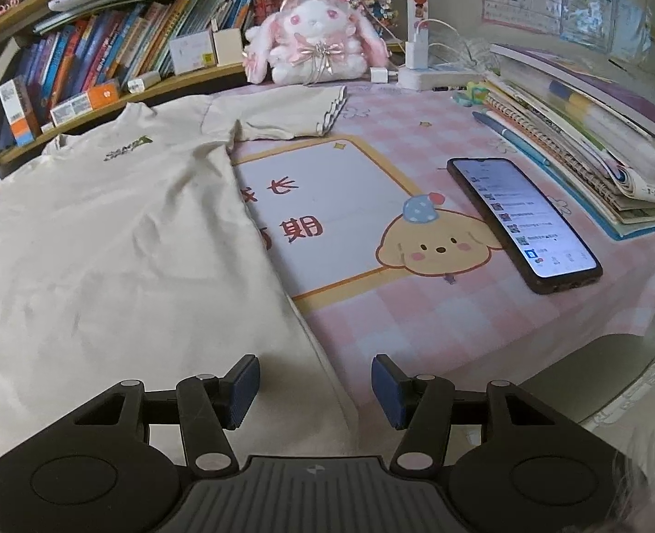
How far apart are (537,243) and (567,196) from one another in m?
0.12

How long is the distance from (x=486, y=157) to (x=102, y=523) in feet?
1.20

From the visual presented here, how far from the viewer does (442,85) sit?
0.50 metres

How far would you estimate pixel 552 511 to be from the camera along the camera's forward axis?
3.6cm

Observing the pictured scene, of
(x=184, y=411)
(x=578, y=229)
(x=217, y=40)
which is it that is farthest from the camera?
(x=217, y=40)

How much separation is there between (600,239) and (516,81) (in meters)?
0.22

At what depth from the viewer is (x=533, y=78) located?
297mm

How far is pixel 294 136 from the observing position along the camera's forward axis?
0.37 metres

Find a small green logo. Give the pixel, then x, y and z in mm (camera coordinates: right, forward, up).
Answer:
(125, 150), at (-276, 396, 164)

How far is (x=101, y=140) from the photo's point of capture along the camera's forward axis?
440 millimetres

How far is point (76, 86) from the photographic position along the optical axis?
19.26 inches

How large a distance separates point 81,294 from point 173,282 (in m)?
0.09

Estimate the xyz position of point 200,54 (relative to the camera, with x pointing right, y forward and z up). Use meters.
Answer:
(-0.242, 0.545, 0.417)

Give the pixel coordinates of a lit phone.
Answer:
(525, 222)

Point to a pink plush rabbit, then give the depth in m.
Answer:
(316, 43), 0.477 m

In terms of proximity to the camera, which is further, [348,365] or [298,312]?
[298,312]

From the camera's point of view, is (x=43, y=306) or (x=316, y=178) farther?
(x=316, y=178)

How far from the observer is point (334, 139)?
0.36 meters

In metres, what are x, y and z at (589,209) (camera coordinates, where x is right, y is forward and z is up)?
(0.255, 0.260, 0.058)

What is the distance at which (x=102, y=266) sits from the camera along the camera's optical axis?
0.763ft
